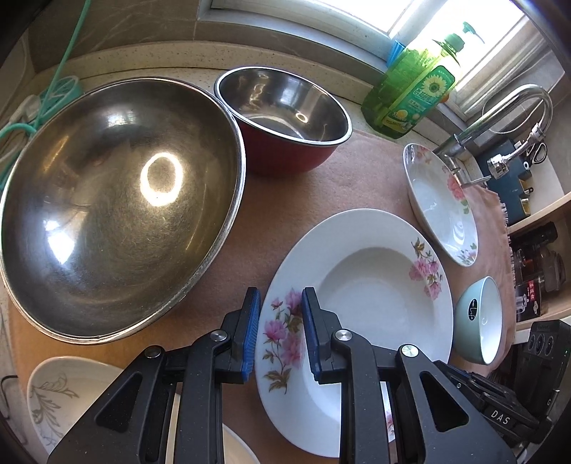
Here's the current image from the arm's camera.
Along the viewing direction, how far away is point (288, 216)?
16.9 centimeters.
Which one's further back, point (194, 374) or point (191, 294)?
Point (191, 294).
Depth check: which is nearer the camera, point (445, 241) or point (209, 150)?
Point (209, 150).
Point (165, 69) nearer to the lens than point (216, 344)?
No.
